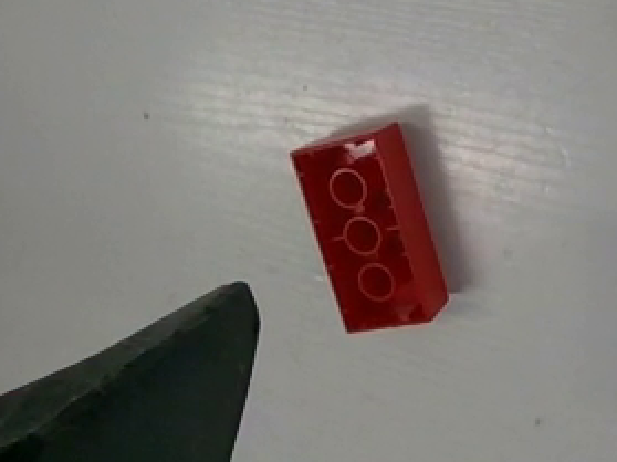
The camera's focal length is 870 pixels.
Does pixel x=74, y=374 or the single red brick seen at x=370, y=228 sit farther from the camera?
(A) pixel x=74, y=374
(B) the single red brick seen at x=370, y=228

(B)

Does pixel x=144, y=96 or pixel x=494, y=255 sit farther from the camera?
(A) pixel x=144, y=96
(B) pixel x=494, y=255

(A)

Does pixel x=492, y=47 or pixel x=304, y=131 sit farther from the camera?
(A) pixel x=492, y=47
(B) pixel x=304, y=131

(B)

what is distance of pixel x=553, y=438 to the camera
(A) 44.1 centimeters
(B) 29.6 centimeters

(B)

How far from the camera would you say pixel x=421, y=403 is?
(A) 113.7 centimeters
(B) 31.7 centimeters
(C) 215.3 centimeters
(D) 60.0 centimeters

(B)

